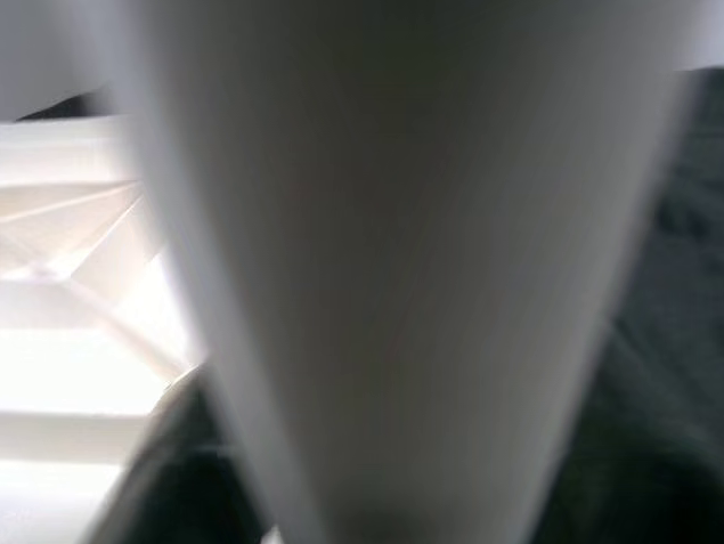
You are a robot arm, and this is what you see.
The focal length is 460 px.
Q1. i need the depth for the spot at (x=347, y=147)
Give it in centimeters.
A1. 8.1

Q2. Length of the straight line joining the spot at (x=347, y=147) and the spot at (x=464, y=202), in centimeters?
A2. 2.3

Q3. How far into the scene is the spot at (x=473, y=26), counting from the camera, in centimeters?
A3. 7.6

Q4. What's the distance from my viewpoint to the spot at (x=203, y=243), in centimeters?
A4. 9.5

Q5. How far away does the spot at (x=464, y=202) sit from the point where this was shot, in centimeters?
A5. 8.1

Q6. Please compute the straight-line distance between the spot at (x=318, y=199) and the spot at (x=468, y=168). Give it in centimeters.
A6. 2.9

